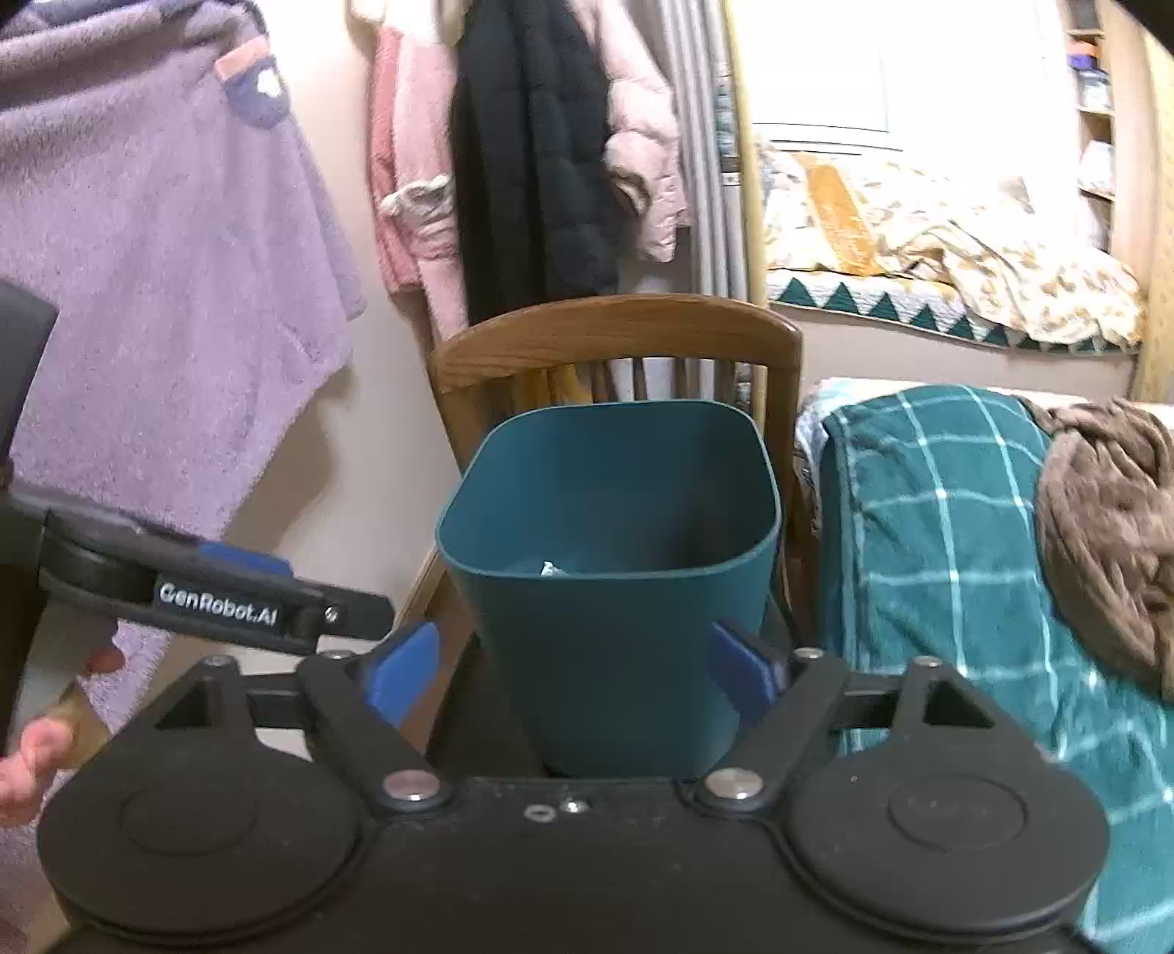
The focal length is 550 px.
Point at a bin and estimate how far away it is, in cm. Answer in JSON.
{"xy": [596, 534], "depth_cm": 54.0}
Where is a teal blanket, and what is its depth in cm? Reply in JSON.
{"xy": [931, 475], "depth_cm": 51.5}
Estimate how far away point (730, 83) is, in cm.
96.0
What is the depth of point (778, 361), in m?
0.57
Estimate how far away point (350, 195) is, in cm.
92.7
